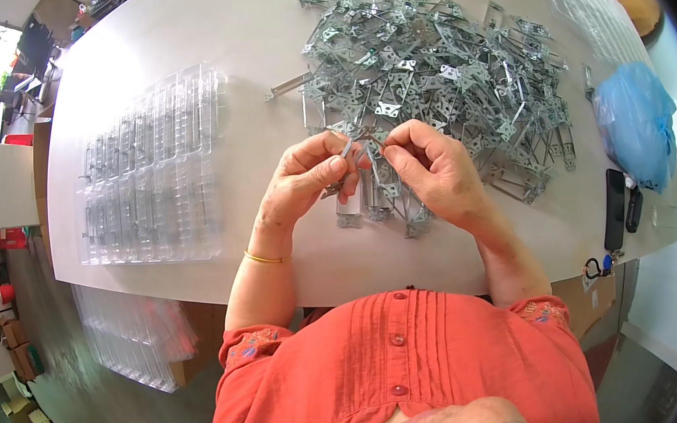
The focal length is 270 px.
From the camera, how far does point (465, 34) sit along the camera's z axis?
1.150 feet

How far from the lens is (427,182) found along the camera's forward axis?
0.249 metres

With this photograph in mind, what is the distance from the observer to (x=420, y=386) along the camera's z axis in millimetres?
197

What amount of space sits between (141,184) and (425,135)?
0.471 metres

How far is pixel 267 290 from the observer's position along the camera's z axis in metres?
0.355

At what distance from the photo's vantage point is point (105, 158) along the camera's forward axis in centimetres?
40.3

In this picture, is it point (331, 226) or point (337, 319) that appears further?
point (331, 226)

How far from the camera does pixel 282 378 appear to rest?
240 millimetres

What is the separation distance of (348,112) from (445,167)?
173mm

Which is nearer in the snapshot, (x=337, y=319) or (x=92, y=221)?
(x=337, y=319)

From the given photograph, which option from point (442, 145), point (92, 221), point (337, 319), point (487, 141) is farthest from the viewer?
point (92, 221)

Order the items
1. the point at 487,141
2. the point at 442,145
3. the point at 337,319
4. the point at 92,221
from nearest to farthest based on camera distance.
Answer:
1. the point at 442,145
2. the point at 337,319
3. the point at 487,141
4. the point at 92,221

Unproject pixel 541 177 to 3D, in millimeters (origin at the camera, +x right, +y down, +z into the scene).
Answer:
(324, -57, 333)

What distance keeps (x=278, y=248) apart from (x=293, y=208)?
0.235ft

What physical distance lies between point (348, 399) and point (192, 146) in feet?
1.385

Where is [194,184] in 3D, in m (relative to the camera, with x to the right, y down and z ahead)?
(-0.233, -0.046, 0.392)

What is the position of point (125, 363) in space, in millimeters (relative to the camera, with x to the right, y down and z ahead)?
(-663, 482, 542)

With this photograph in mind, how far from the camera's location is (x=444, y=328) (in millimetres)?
244

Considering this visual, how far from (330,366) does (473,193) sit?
0.715ft

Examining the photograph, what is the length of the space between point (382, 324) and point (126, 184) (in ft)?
1.677

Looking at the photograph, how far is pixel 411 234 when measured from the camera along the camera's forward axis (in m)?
0.366

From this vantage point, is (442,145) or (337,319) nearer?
(442,145)

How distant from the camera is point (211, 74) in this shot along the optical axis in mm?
383
